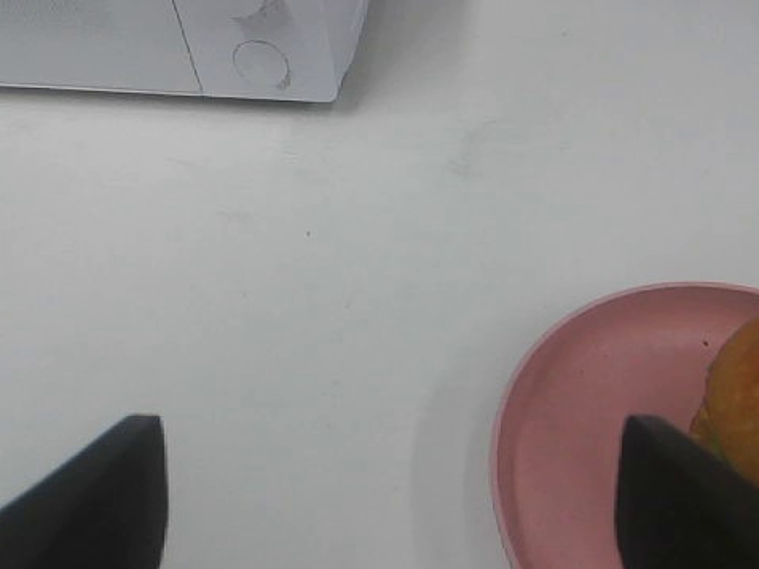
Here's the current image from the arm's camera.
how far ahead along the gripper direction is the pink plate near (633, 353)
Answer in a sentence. The axial distance from the jaws to the pink plate near (633, 353) is 24.4 centimeters.
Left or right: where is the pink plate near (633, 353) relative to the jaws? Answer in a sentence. Measured against the claw, the pink plate near (633, 353) lies right.
